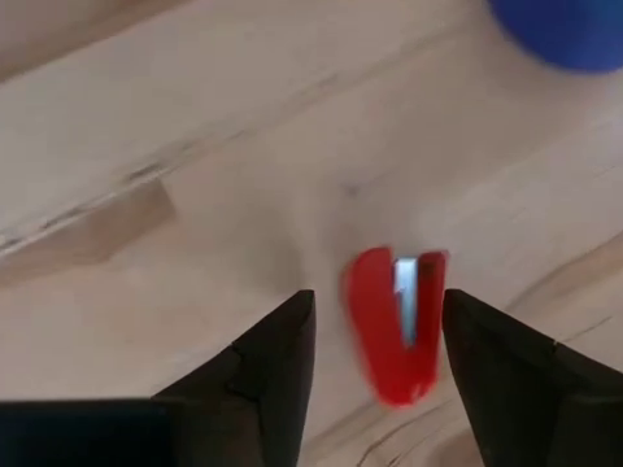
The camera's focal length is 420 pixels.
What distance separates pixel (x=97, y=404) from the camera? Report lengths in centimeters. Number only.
4
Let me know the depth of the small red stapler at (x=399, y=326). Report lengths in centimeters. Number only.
11
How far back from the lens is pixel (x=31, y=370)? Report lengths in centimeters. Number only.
11
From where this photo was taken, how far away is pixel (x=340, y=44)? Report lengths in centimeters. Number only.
13
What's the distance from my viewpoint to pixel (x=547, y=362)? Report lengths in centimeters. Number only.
6
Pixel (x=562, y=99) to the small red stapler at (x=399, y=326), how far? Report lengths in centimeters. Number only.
9
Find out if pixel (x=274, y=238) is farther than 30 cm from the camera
nope
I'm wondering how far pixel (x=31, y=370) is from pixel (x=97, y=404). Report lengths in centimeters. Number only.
10
